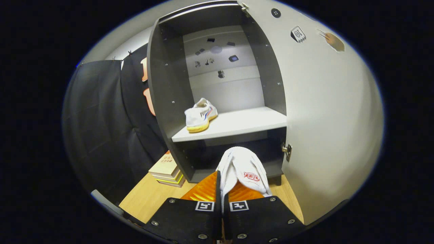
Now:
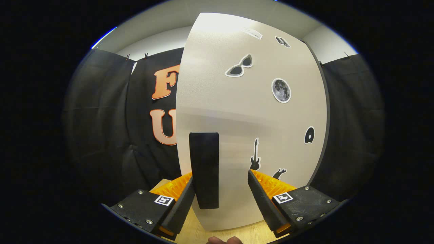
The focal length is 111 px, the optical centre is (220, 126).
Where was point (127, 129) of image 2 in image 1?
[127, 116]
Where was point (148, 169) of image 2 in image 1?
[153, 148]
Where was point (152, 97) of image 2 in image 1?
[142, 80]
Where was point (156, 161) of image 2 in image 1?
[157, 136]
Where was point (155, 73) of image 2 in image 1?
[141, 62]
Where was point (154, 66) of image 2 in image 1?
[138, 57]
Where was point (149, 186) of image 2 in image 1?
hidden
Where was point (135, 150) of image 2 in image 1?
[138, 133]
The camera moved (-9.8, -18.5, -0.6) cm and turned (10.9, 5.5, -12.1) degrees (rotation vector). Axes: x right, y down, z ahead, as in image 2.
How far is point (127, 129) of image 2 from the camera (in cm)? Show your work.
Same point in image 1: (127, 116)
Lens distortion: too large to triangulate
Depth ≈ 69.5 cm
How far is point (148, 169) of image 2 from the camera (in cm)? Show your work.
Same point in image 1: (153, 148)
Lens distortion: too large to triangulate
Depth ≈ 71.7 cm
